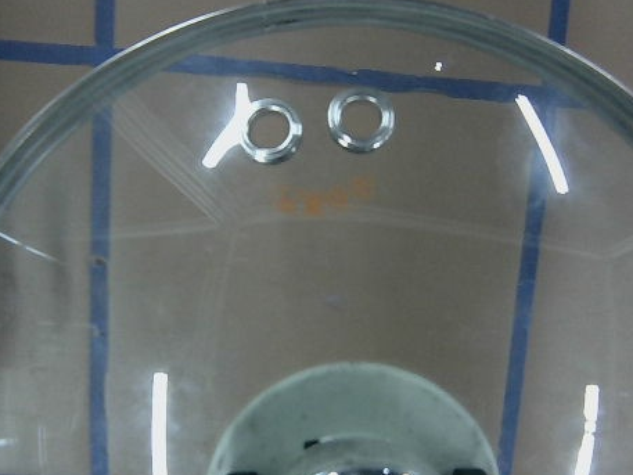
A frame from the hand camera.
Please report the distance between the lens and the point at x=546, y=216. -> about 35.1 cm
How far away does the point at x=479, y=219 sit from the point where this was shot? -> about 34.6 cm
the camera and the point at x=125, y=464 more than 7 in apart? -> yes
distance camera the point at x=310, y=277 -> about 32.8 cm
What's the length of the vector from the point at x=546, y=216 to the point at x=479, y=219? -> about 3.7 cm
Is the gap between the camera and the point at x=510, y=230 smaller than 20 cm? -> no
